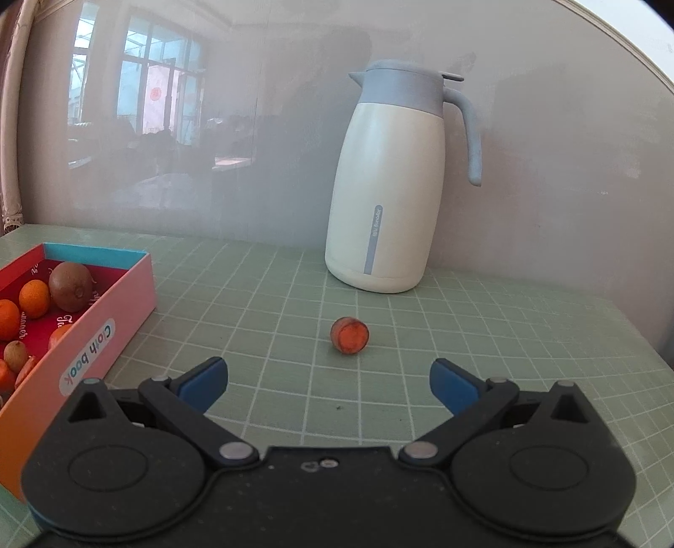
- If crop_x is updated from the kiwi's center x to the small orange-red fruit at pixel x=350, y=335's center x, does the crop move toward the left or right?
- Right.
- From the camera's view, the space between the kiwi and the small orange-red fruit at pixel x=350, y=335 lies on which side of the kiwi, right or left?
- Right.
